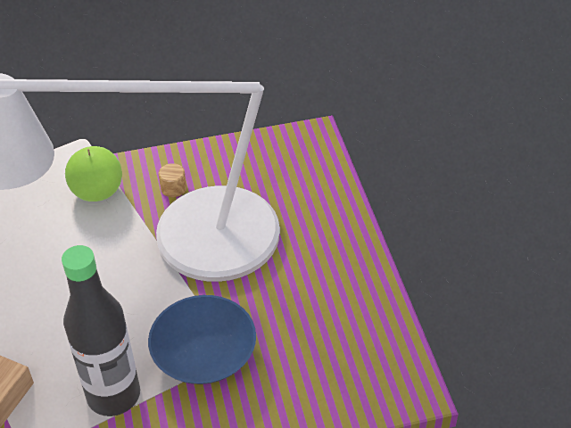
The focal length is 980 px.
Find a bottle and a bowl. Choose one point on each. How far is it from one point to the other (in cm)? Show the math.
Bottle: at (98, 337), depth ≈ 96.0 cm
Bowl: at (202, 339), depth ≈ 112.5 cm
Gap across the image ≈ 9.0 cm
Depth gap = 112.5 − 96.0 = 16.5 cm
Straight-line distance = √(gap across the image² + depth gap²) = √(9.0² + 16.5²) = 18.8 cm
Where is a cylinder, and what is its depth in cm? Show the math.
Pixel: (172, 180)
Edges: (170, 163), (174, 196)
Size in pixels = √((174 − 170)² + (196 − 163)²) = 33 px
Actual size ≈ 4.3 cm
Depth = focal length × actual size ÷ size in pixels = 980 × 4.3 ÷ 33 = 127.7 cm
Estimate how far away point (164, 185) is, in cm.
127.1
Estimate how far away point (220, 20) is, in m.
2.869
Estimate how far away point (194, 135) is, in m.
2.529
